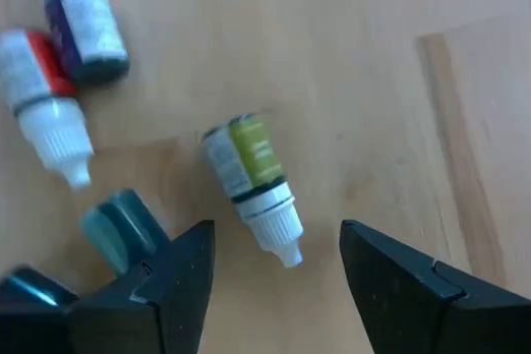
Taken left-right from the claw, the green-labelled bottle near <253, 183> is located 1.1 cm to the left.
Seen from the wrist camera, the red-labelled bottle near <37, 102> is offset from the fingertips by 7.3 cm to the left.
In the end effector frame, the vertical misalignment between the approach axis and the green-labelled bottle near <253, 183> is 2.2 cm up.
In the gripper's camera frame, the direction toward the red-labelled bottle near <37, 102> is up.
